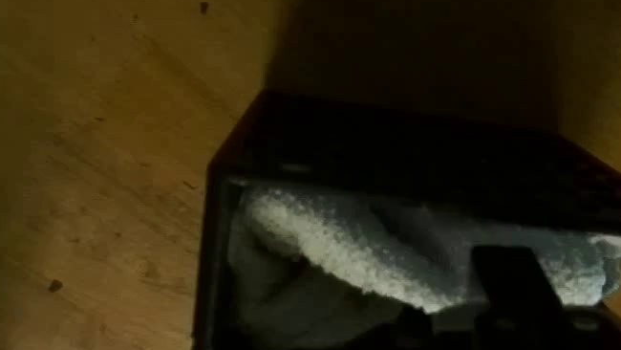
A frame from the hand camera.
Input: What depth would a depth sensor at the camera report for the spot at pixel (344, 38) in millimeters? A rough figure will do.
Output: The camera is 298 mm from the spot at pixel (344, 38).
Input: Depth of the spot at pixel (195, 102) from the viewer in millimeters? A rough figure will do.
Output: Maybe 307 mm.
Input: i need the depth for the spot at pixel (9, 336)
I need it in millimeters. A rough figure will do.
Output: The spot at pixel (9, 336) sits about 340 mm away.
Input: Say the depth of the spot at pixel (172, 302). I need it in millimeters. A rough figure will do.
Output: The depth is 333 mm.
